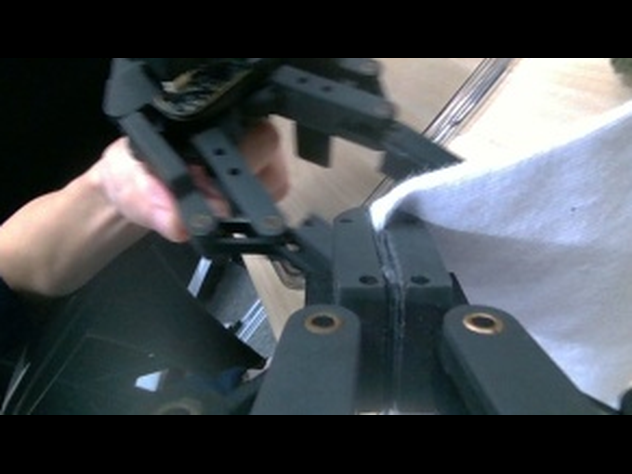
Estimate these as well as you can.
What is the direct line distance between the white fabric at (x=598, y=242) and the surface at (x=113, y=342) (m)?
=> ~0.473m
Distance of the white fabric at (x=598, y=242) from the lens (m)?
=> ~0.099m
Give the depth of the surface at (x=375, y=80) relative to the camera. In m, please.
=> ~0.183m
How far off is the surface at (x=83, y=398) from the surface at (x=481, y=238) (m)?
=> ~0.515m
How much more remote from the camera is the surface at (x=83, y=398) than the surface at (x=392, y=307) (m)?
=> ~0.421m
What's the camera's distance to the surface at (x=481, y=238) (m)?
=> ~0.102m
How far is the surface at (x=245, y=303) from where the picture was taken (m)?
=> ~1.511m
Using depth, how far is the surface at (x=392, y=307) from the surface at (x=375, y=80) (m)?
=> ~0.126m
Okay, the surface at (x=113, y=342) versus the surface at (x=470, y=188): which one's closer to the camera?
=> the surface at (x=470, y=188)
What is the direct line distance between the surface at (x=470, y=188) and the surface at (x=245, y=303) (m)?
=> ~1.455m
